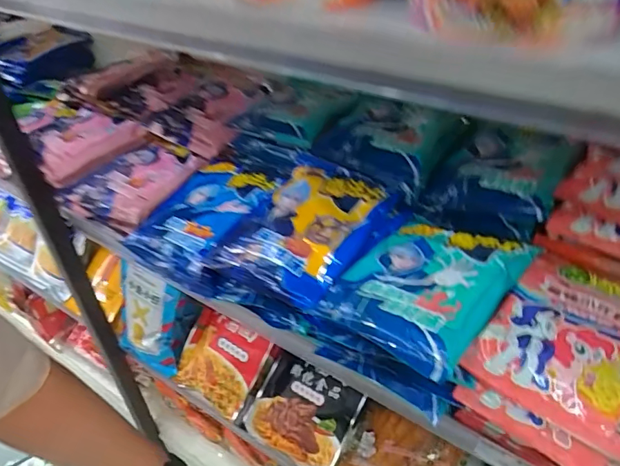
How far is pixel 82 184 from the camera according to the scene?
57.0 centimetres

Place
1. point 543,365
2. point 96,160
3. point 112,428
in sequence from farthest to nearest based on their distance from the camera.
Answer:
point 96,160 → point 112,428 → point 543,365

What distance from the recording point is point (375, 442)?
25.21 inches

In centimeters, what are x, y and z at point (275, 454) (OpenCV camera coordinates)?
(-5.1, 32.9, 67.5)

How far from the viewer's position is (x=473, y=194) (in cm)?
43.6

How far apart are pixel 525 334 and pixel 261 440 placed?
1.640 feet

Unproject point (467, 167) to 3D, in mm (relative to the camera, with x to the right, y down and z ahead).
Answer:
(163, -68, 472)

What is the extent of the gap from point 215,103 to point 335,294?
15.51 inches

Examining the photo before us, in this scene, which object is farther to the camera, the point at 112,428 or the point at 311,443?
the point at 311,443

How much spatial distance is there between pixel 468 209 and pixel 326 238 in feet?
0.46

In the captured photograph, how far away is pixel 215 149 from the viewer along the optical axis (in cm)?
59.8

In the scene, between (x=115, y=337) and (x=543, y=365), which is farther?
(x=115, y=337)

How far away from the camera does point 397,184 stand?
0.47 meters

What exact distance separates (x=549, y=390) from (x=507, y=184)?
19.8 cm

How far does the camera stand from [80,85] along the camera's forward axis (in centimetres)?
70.7

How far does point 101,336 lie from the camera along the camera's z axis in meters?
0.81

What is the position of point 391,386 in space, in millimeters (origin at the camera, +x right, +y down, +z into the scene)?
(70, 131, 387)

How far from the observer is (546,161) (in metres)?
0.44

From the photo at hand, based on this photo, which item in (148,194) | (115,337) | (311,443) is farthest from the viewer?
(115,337)

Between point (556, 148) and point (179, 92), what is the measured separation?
0.54 metres

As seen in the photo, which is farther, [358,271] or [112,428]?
[112,428]

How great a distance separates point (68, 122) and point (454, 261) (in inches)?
22.60

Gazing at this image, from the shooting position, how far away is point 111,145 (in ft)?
2.04
